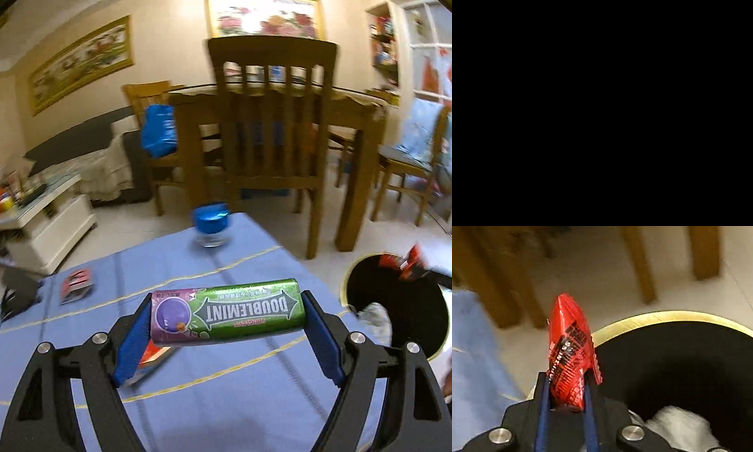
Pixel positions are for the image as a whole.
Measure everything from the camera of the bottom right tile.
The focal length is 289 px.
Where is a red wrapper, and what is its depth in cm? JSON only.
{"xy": [568, 353], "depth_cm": 12.1}
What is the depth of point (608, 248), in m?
1.16
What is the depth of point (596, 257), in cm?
115.3
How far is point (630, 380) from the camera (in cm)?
29.7
